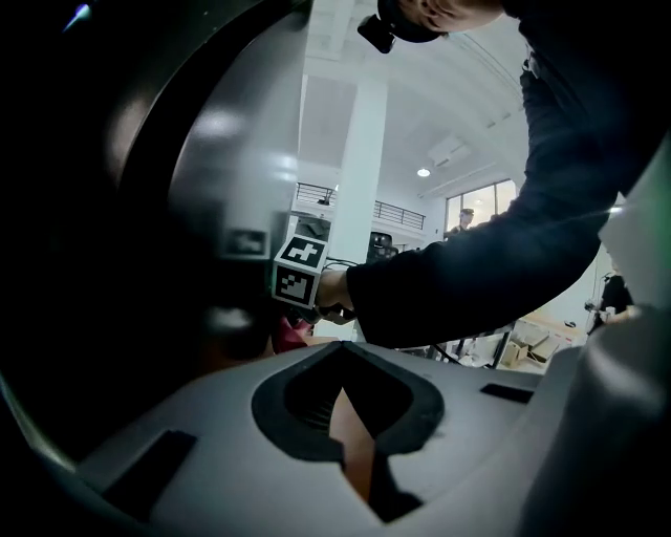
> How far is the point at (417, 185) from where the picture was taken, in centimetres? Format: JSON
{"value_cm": 620.7}
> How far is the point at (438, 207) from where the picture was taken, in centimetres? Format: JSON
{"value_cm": 615.0}
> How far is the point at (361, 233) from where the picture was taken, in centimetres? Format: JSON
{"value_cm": 86.5}
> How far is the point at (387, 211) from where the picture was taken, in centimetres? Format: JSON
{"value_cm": 669.1}
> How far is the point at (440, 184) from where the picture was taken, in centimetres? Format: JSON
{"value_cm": 524.6}
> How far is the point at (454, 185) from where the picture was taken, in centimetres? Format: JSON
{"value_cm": 488.6}
